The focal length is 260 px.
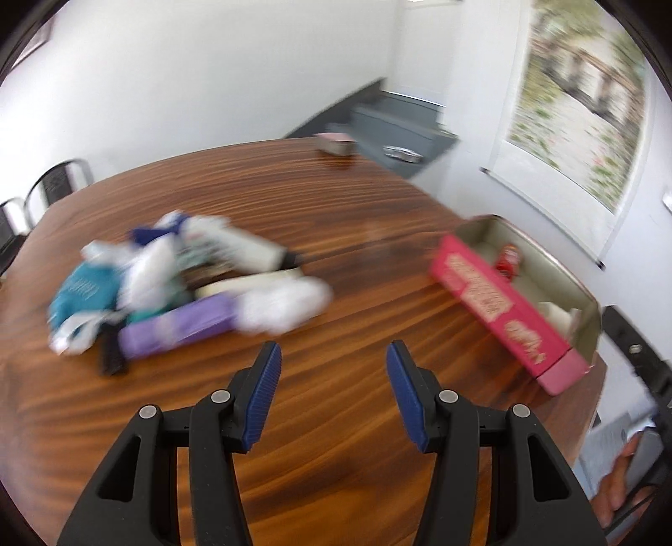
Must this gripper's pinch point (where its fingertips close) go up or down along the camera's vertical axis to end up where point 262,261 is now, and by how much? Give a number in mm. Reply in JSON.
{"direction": "up", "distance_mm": 54}

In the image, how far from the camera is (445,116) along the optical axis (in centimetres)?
124.4

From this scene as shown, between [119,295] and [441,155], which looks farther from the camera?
[441,155]

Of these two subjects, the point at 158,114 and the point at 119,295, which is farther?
the point at 158,114

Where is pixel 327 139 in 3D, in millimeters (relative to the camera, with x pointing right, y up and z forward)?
(-9, 378, 621)

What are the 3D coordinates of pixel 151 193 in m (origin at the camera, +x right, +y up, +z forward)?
(-0.371, 0.179, 0.418)

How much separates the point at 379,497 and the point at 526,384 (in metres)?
0.196

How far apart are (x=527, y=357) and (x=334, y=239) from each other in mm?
287

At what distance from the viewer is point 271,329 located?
0.225 meters

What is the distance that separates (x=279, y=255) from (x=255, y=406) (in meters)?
0.203

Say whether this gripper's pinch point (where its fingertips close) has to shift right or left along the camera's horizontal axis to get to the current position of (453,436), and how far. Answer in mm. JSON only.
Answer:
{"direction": "right", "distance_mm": 34}

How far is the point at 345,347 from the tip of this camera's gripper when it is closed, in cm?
10.2

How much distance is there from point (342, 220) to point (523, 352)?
0.309 meters

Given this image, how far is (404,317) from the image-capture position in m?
0.260

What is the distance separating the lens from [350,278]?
294 mm

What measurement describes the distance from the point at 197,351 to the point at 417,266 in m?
0.276

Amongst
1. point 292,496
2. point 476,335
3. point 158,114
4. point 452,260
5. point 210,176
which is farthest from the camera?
point 158,114

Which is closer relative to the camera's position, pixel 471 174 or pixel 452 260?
pixel 452 260

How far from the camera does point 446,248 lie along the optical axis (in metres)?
0.280

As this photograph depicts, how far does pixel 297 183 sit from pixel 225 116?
152.2cm

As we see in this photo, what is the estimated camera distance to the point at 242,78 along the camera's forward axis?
1285 mm

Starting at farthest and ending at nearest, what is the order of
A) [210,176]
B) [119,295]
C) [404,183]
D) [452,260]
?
[404,183] → [210,176] → [452,260] → [119,295]

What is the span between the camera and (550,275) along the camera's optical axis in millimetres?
298

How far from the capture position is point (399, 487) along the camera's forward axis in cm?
13.9

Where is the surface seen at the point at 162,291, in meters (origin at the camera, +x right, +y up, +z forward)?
(-0.159, -0.011, 0.205)

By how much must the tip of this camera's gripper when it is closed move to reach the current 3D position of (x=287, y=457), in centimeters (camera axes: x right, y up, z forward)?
(-3.2, -9.3, 2.2)

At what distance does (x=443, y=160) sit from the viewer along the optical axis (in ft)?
4.274
